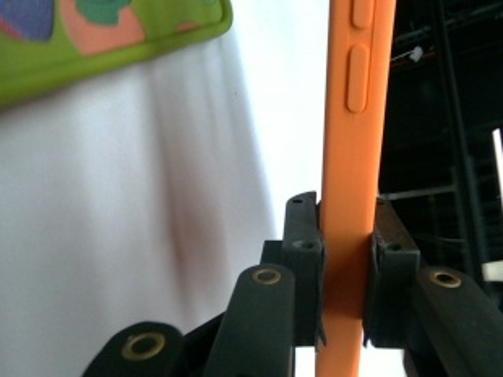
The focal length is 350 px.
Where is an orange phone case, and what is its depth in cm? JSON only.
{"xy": [361, 18], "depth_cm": 6.7}
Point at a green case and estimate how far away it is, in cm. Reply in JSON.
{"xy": [33, 44], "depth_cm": 9.3}
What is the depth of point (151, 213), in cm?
13.3
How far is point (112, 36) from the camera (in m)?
0.115
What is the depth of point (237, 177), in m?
0.185
